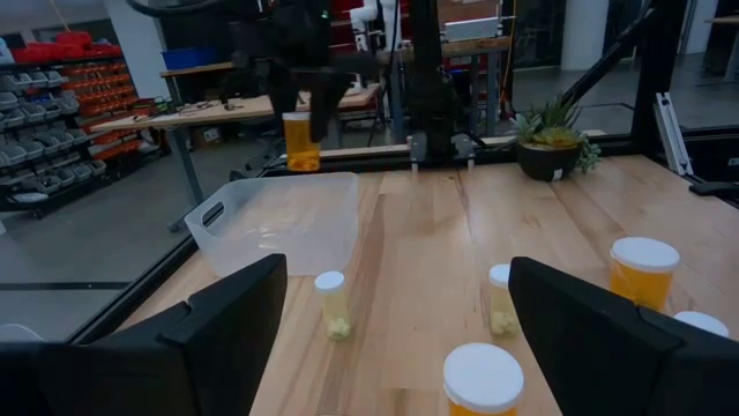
Query: closer one? the point at <375, 322> / the point at <607, 36>
Return JSON.
Result: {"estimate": "point at <375, 322>"}
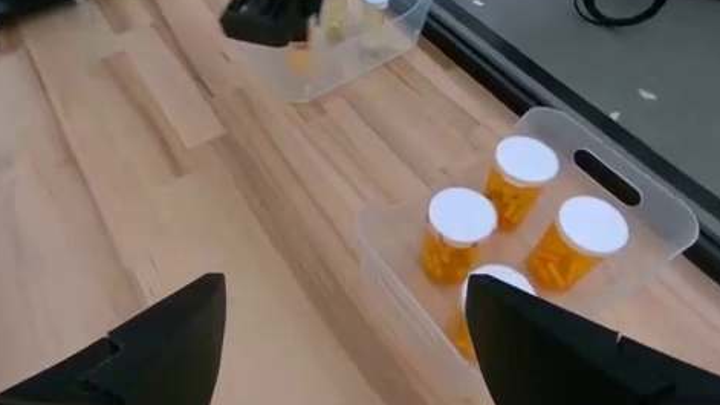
Query: closer one? the point at <508, 12> / the point at <664, 257>
Return JSON.
Result: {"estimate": "point at <664, 257>"}
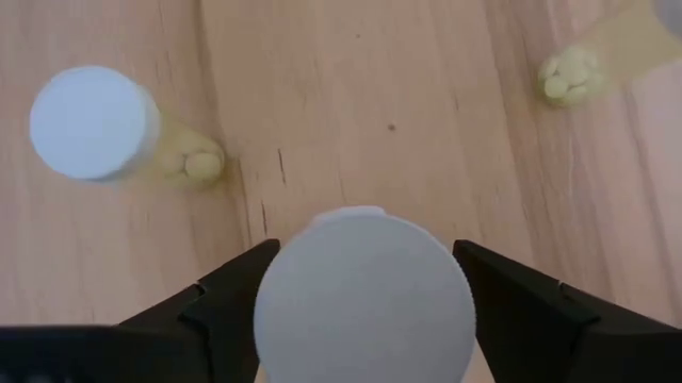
Query: closer one? the point at <118, 343> / the point at <150, 79>
Return JSON.
Result: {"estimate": "point at <118, 343>"}
